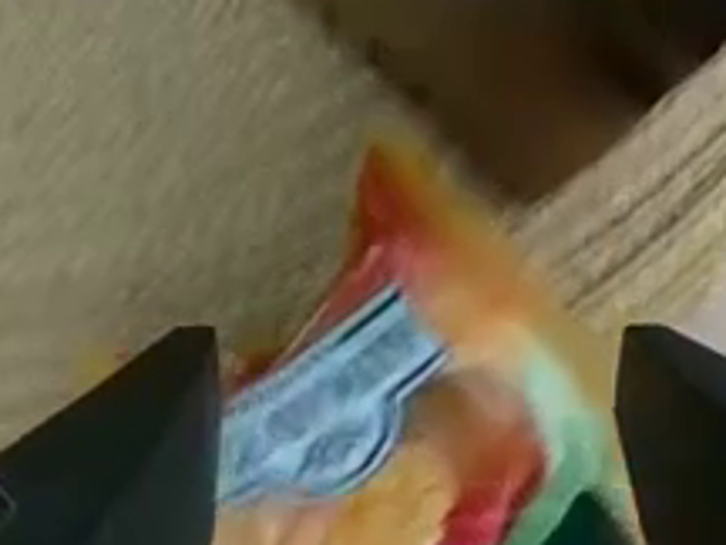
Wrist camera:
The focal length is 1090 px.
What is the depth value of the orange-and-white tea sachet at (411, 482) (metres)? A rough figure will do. It's roughly 0.13 m from the lens.
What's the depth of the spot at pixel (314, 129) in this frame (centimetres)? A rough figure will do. The camera is 14 cm from the spot at pixel (314, 129).
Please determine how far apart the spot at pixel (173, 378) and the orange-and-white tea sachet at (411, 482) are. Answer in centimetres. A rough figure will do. roughly 4 cm
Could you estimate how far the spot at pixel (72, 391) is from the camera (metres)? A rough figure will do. I'd estimate 0.14 m.
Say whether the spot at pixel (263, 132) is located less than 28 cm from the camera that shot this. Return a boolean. True
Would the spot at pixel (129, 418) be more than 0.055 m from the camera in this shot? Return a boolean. True
